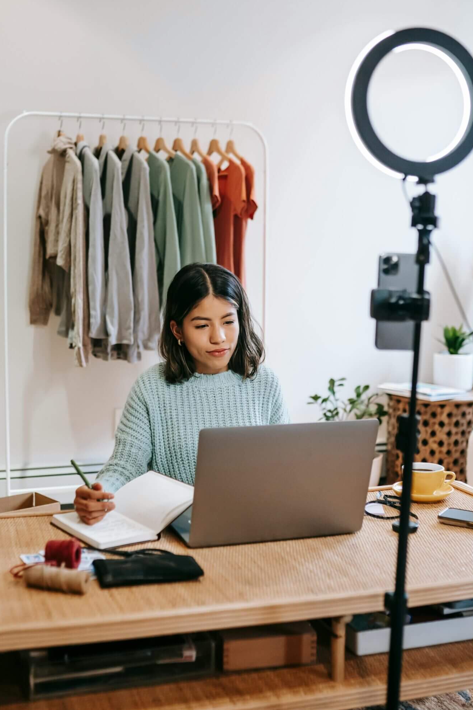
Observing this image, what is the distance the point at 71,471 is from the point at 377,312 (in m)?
2.41

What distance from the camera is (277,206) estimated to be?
11.3 feet

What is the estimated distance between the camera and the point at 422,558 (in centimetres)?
130

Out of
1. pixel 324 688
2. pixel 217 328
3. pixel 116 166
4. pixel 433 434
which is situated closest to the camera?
pixel 324 688

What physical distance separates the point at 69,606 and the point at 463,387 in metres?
2.85

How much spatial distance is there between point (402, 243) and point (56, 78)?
1806mm

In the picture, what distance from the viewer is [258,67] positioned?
11.0 ft

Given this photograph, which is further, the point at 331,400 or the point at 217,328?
the point at 331,400

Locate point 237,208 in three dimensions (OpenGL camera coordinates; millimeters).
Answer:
(6, 577, -2945)

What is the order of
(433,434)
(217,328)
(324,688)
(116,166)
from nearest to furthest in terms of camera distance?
(324,688), (217,328), (116,166), (433,434)

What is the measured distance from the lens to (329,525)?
1.36 m

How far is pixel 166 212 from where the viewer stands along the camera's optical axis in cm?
284

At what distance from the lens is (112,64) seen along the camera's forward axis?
3.11 m

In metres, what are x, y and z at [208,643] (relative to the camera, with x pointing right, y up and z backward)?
(-0.04, -0.43, -1.15)

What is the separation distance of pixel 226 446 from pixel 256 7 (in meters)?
2.70

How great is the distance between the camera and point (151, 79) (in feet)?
10.4

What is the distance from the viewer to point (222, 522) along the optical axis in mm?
1273

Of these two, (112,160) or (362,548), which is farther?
(112,160)

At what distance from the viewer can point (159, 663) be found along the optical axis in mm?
1130

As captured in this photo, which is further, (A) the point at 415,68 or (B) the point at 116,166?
(A) the point at 415,68

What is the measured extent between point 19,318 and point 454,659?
230 cm

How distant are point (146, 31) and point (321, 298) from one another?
1433 mm

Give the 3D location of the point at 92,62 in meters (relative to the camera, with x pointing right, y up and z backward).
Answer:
(-0.60, 1.22, -3.08)
